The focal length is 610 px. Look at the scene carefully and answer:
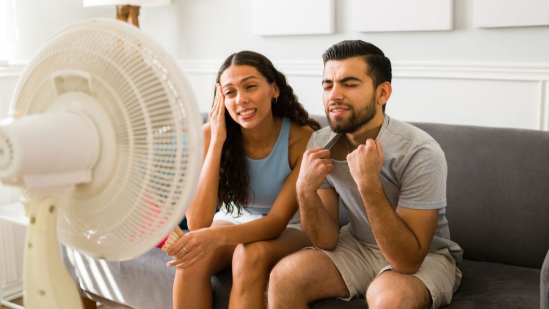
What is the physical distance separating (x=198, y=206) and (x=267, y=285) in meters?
0.37

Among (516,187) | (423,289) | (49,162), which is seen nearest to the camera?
(49,162)

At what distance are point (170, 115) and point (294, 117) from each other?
1.37 m

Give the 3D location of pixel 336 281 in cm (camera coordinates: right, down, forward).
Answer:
(18, 36, 175)

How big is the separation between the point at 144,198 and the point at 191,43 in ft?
8.30

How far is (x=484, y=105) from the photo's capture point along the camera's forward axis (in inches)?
93.3

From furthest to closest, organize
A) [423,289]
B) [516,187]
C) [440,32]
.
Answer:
[440,32] → [516,187] → [423,289]

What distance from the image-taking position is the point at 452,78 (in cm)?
242

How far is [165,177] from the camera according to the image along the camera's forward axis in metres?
0.86

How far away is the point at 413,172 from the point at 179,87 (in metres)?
1.00

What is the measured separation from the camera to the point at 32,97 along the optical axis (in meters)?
0.97

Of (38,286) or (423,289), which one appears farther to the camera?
(423,289)

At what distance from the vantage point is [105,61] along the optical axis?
0.90 meters

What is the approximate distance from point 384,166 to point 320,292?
40cm

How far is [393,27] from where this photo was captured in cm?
250

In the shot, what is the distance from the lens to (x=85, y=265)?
2.37 meters

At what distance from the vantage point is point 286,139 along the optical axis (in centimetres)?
216

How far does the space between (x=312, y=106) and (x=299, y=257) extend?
3.97ft

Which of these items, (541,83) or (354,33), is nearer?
(541,83)

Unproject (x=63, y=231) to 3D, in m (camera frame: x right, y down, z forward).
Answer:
(-0.35, 0.13, 1.01)

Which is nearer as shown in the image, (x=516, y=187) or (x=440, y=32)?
(x=516, y=187)

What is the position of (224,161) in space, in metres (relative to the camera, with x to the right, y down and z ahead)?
(-0.17, 0.03, 2.15)

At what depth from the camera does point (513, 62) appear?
2268mm
